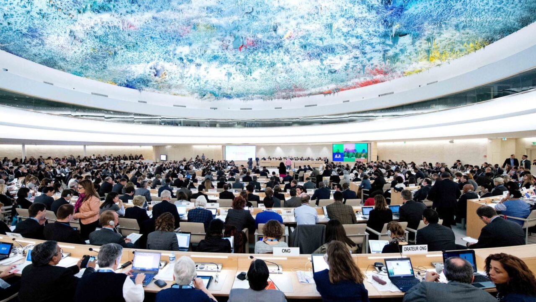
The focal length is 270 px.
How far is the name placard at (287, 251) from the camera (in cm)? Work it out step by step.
Endpoints: (272, 251), (299, 251)
Physical size ≈ 35.0 cm
Size in the image = 299 - 272 = 27 px
Distance = focal length · physical size / size in the image = 270 · 35.0 / 27 = 350.0 cm
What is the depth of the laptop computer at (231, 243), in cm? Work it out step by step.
Endpoints: (230, 236), (231, 253)
Physical size ≈ 26.1 cm
Size in the image = √((231 - 230)² + (253 - 236)²) = 17 px
Distance = focal length · physical size / size in the image = 270 · 26.1 / 17 = 414.5 cm
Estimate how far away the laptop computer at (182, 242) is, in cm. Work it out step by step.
Endpoints: (183, 231), (183, 251)
Physical size ≈ 30.0 cm
Size in the image = 251 - 231 = 20 px
Distance = focal length · physical size / size in the image = 270 · 30.0 / 20 = 405.0 cm
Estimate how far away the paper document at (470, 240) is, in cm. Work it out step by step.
Endpoints: (461, 237), (476, 243)
Physical size ≈ 24.6 cm
Size in the image = √((476 - 461)² + (243 - 237)²) = 16 px
Distance = focal length · physical size / size in the image = 270 · 24.6 / 16 = 415.1 cm
